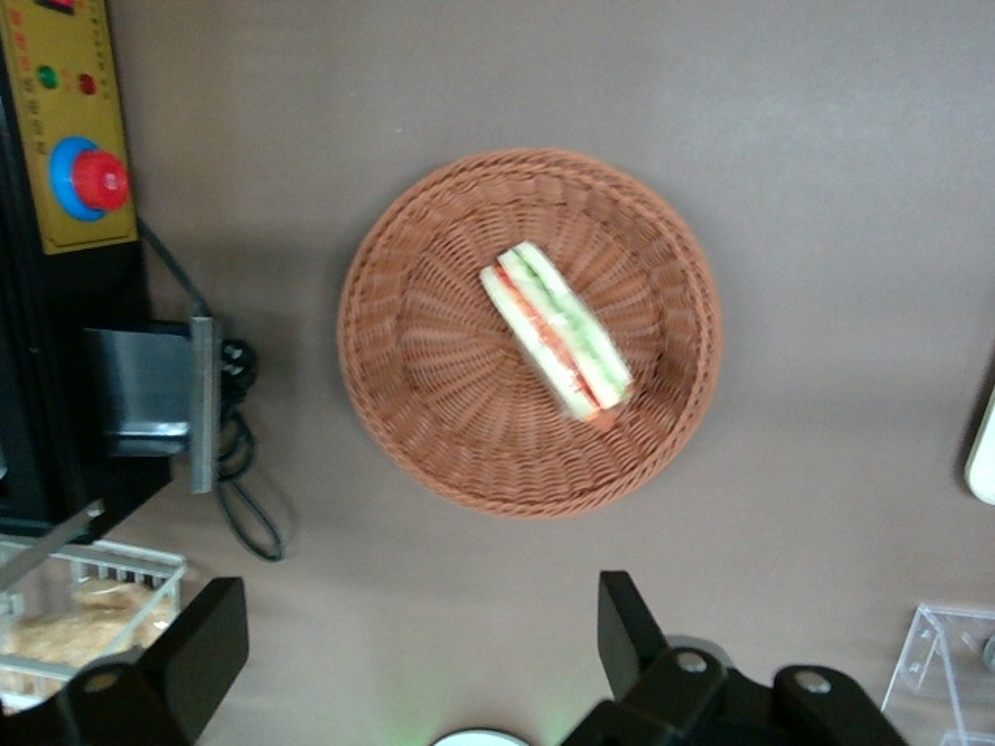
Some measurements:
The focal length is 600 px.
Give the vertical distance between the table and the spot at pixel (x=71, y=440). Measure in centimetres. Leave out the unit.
12
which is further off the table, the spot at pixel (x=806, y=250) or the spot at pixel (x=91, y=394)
spot at pixel (x=91, y=394)
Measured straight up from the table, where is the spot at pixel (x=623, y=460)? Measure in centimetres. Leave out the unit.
4
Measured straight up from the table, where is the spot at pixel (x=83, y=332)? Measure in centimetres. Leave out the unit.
9
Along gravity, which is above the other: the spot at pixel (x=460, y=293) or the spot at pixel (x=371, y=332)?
spot at pixel (x=371, y=332)
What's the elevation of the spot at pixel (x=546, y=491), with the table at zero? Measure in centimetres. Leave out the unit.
4
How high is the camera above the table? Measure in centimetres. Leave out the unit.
50
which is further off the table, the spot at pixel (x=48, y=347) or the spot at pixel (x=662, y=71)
spot at pixel (x=48, y=347)
